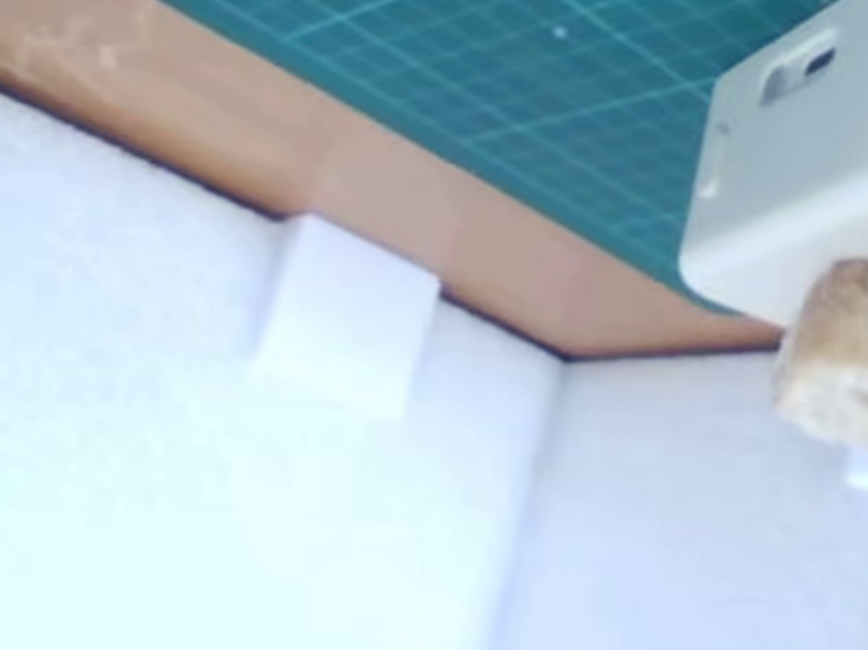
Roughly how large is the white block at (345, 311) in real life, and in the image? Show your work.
True span ~ 7.1 cm
Edges: (320, 397), (367, 240)
Span in pixels = sqrt((367 - 320)**2 + (397 - 240)**2) = 164 px
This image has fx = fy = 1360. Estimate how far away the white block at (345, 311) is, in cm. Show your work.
Distance from the camera = focal length * true span / span in pixels = 1360 * 7.1 / 164 = 58.9 cm
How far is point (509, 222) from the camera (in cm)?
54.7
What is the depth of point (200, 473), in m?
0.552
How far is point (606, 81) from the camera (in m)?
0.413
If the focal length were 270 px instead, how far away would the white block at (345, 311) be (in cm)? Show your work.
Distance from the camera = focal length * true span / span in pixels = 270 * 7.1 / 164 = 11.7 cm
